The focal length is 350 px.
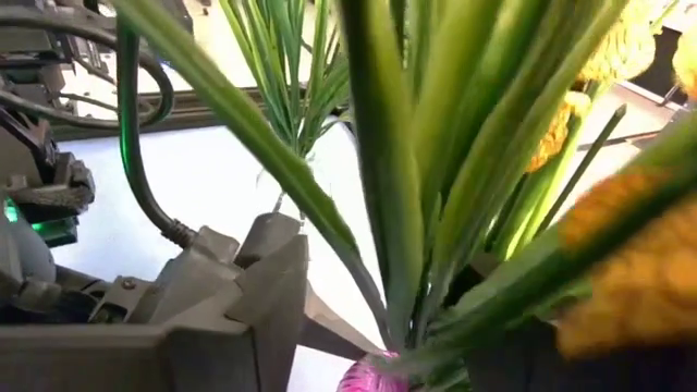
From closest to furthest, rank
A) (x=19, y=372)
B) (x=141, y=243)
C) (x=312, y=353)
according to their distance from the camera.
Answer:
(x=19, y=372), (x=312, y=353), (x=141, y=243)

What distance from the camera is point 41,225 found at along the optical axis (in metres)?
0.17

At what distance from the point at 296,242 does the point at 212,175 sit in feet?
1.09

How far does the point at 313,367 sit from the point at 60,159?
0.21 meters

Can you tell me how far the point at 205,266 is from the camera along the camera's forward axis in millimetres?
128

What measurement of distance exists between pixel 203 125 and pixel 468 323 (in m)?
0.46

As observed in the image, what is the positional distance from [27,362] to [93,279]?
0.517 ft

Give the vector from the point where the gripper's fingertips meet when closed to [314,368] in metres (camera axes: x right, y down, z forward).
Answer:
(-0.035, 0.113, 0.153)

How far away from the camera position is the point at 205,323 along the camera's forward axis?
0.06 m

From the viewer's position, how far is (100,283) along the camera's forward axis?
0.16m

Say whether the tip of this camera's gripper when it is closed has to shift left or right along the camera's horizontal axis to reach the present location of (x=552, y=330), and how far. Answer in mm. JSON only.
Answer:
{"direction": "right", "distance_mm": 23}

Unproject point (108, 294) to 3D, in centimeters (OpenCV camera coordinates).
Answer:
(-10.1, 4.4, 14.9)

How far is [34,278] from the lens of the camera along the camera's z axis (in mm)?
129

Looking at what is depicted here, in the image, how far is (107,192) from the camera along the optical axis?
35.0cm

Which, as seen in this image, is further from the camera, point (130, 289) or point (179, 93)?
point (179, 93)

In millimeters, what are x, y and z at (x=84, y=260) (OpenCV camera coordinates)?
(-217, 57, 289)

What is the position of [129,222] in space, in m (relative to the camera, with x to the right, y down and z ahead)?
(-0.203, 0.029, 0.327)

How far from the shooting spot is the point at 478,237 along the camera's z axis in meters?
0.09

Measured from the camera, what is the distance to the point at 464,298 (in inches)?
3.35

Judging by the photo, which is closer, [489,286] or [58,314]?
[489,286]

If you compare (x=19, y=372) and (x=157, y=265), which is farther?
(x=157, y=265)

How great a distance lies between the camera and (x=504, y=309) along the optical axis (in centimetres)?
6.9

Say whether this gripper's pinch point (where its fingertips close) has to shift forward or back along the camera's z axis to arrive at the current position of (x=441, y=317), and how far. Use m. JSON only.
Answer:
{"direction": "back", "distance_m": 0.023}

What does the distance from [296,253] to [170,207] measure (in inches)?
12.09

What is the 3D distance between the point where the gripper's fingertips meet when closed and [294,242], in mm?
28

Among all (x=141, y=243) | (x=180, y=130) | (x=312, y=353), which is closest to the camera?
(x=312, y=353)
